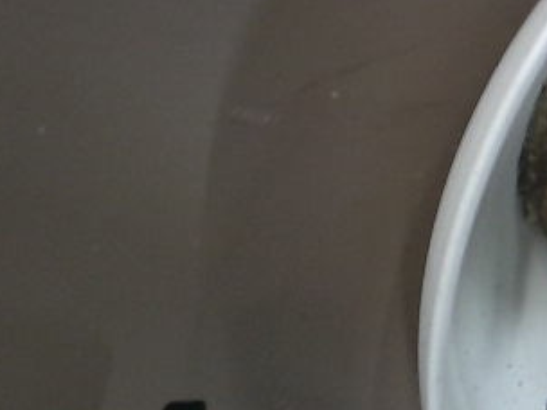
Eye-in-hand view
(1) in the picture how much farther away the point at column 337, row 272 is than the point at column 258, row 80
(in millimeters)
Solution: 22 mm
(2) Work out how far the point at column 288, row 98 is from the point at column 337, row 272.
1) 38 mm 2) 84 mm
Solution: 1)
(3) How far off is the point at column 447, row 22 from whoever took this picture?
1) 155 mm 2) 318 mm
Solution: 1)
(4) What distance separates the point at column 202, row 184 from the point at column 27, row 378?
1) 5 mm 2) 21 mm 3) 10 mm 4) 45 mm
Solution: 4)
